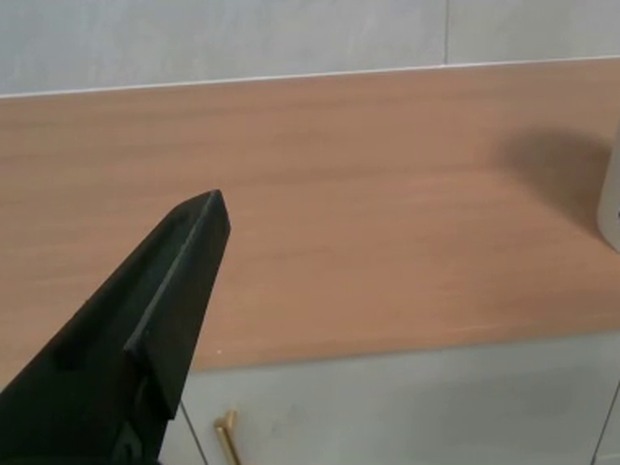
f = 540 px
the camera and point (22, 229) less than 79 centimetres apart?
yes
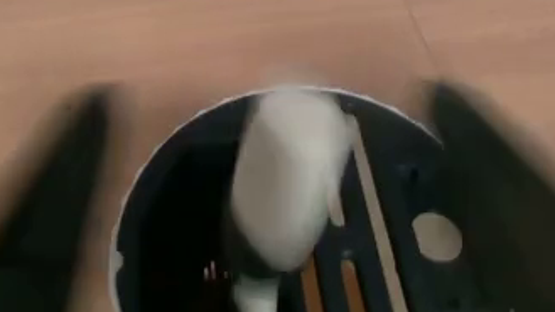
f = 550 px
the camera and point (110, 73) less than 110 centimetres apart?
yes
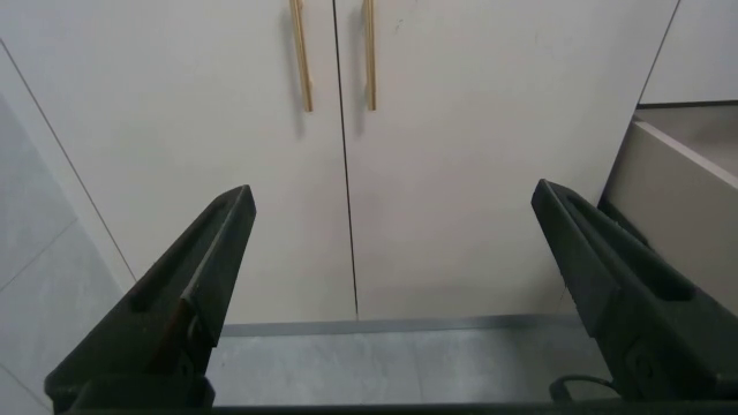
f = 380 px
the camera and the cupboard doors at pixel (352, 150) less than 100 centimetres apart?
yes
